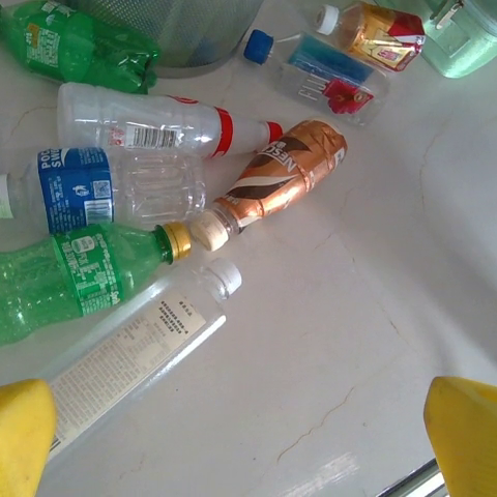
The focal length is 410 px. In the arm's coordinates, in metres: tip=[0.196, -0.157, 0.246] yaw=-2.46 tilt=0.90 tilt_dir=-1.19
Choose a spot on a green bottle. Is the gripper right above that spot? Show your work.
Green bottle: at (46, 279)
Going straight down, the gripper lands at: (128, 414)
Gap right in the image: about -0.064 m
Gap up in the image: about 0.078 m
Image right, in the arm's axes = (cos(yaw), sin(yaw)) = (cos(-2.46), sin(-2.46)) = (-0.777, -0.630)
Image up, in the arm's axes = (-sin(yaw), cos(yaw)) = (0.630, -0.777)
Move = gap right * image right + gap up * image up = -0.064 * (-0.777, -0.630) + 0.078 * (0.630, -0.777) = (0.099, -0.020) m
Target = tip + move = (0.196, -0.157) + (0.099, -0.020) = (0.295, -0.177) m
Length of the move = sqrt(0.099^2 + (-0.020)^2) = 0.101 m
Lined up (within 0.02 m)? 0.101 >= 0.02, so no
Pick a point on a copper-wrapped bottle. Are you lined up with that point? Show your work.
Copper-wrapped bottle: at (279, 182)
Going straight down, the gripper lands at: (128, 414)
Gap right in the image: about 0.103 m
Gap up in the image: about 0.183 m
Image right, in the arm's axes = (cos(yaw), sin(yaw)) = (cos(-2.46), sin(-2.46)) = (-0.777, -0.630)
Image up, in the arm's axes = (-sin(yaw), cos(yaw)) = (0.630, -0.777)
Move = gap right * image right + gap up * image up = 0.103 * (-0.777, -0.630) + 0.183 * (0.630, -0.777) = (0.035, -0.207) m
Target = tip + move = (0.196, -0.157) + (0.035, -0.207) = (0.231, -0.364) m
Length of the move = sqrt(0.035^2 + (-0.207)^2) = 0.210 m
Lined up (within 0.02 m)? 0.210 >= 0.02, so no
